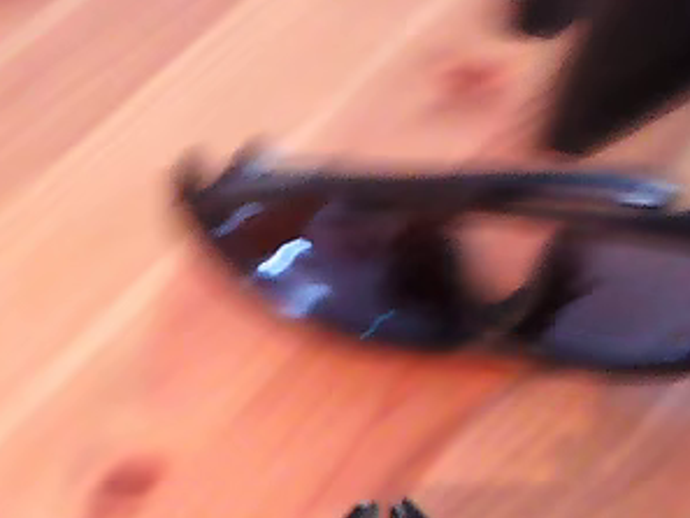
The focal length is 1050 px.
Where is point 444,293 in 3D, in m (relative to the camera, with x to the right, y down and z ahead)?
(0.025, 0.009, 0.260)

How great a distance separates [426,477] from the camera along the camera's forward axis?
0.808 ft

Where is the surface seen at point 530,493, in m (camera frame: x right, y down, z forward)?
(0.044, 0.055, 0.243)

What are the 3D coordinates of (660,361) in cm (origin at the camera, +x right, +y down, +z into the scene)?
(7.4, 2.4, 24.4)

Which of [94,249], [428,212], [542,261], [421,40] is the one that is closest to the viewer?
[428,212]

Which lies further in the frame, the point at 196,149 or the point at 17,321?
the point at 196,149

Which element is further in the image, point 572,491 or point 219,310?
point 219,310

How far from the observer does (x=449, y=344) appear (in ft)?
0.85

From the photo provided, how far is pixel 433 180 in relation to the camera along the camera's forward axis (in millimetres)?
228

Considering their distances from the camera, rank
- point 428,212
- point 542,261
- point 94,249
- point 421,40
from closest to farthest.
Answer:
point 428,212 → point 542,261 → point 94,249 → point 421,40

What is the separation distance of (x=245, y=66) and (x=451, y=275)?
0.10 metres

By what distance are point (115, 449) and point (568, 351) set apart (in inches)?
4.40

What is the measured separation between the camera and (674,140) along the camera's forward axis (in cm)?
29.8

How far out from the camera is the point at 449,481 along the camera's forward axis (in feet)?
0.81

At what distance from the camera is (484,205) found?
226mm

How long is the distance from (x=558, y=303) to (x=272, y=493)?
0.08m

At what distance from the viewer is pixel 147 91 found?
313 mm

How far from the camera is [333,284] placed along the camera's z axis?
0.25 metres

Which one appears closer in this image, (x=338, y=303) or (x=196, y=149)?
(x=338, y=303)

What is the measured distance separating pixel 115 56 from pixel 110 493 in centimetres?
13.8

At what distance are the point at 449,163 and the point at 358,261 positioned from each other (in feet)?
0.20

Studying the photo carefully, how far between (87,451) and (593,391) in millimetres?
124

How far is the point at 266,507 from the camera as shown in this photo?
0.796 feet
